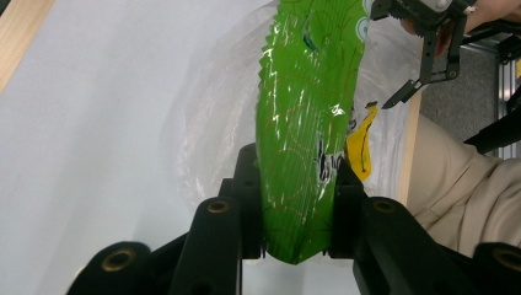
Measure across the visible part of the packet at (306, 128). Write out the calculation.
Real size ≈ 2.8 cm
Endpoints: (255, 119), (346, 135)
Size in pixels = √((346 - 255)² + (135 - 119)²) = 92 px
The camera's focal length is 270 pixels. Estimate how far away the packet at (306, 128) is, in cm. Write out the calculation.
Depth = focal length × real size / size in pixels = 270 × 2.8 / 92 = 8.2 cm
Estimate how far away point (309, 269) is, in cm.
32.0
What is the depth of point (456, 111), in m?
1.571
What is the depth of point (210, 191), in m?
0.322
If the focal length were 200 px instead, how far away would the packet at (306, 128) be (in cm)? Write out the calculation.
Depth = focal length × real size / size in pixels = 200 × 2.8 / 92 = 6.1 cm
